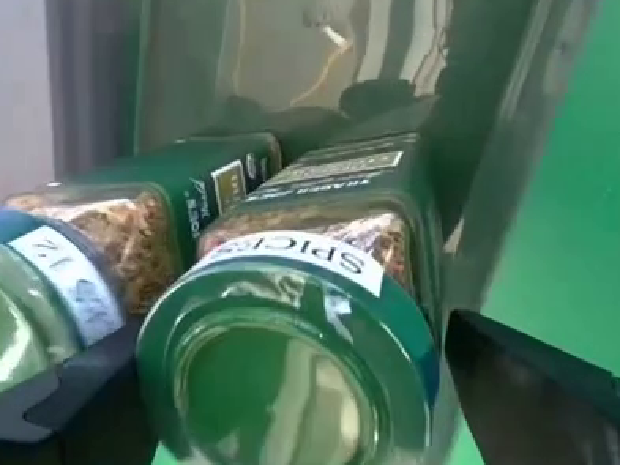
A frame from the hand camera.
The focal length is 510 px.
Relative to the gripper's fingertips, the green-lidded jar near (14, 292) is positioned 5 cm to the left, 2 cm up and 2 cm back.
